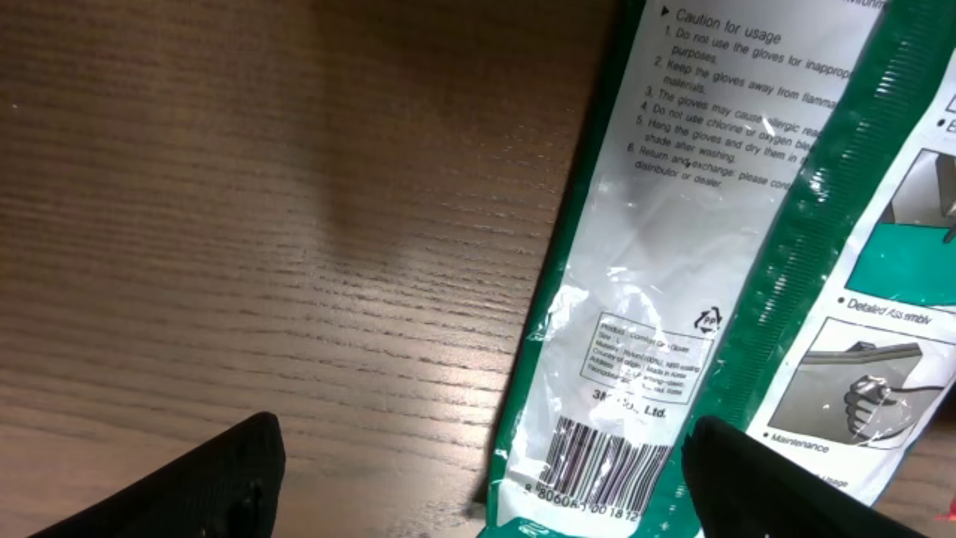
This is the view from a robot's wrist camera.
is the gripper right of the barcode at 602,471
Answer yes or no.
No.

